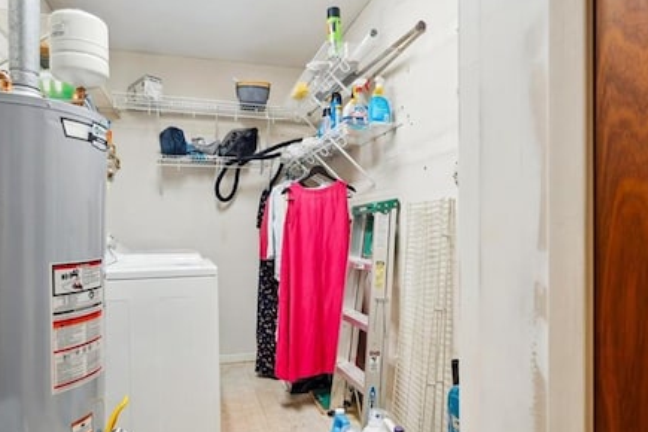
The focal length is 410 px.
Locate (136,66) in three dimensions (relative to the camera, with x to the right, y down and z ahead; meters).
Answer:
(-1.58, -1.25, 3.44)

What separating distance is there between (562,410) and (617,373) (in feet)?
0.36

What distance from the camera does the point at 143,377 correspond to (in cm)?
192

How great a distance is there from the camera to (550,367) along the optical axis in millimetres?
646

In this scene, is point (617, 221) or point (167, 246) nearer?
point (617, 221)

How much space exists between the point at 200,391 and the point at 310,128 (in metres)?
2.53

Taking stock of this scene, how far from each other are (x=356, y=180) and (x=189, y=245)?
1.59 m

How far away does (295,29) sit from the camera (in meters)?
3.12

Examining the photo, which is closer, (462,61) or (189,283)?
(462,61)

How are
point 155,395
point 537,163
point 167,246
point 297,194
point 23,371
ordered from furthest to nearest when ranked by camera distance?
point 167,246, point 297,194, point 155,395, point 23,371, point 537,163

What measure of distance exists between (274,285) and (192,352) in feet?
3.73

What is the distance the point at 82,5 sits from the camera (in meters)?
2.74

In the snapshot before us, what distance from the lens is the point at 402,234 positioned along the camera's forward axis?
2269mm

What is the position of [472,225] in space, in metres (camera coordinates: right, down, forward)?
(0.30, 0.02, 0.83)

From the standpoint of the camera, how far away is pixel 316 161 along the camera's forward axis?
10.3ft

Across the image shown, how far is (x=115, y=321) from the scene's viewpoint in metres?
1.91

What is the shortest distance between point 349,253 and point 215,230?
144 cm

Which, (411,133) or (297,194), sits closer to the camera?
(411,133)

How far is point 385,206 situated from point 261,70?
2.10 meters

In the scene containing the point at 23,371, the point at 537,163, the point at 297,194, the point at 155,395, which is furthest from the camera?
the point at 297,194

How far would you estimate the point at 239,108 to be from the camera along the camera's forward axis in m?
3.49

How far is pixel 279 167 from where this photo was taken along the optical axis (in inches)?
141

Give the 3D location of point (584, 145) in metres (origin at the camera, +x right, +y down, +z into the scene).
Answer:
(0.38, -0.10, 0.62)
